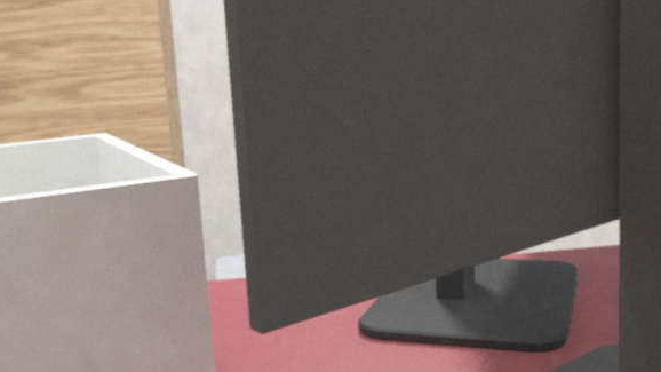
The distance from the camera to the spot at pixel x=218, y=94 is 2849 millimetres.
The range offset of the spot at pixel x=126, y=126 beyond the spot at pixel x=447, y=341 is 1406 millimetres.
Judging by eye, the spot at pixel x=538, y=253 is 879 millimetres from the camera.
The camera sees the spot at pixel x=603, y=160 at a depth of 422 millimetres.
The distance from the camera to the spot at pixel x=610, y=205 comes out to 431 millimetres.
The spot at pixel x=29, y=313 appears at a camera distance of 454 millimetres.
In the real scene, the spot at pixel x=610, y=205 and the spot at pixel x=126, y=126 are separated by 1756 millimetres, point to point.
